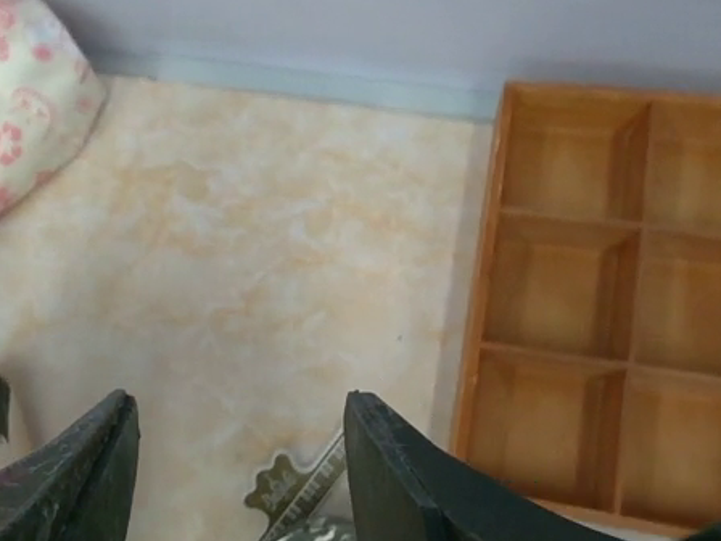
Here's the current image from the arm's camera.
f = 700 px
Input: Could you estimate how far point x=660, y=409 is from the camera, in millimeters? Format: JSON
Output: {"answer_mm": 446}
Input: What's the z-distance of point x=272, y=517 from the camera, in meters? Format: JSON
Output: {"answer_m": 0.428}
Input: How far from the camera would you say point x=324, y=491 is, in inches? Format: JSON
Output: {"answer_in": 17.2}
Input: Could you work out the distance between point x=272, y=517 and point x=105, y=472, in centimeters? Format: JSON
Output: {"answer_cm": 34.8}
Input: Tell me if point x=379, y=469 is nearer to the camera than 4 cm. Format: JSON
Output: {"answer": false}
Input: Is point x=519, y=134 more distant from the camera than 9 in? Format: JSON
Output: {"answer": true}
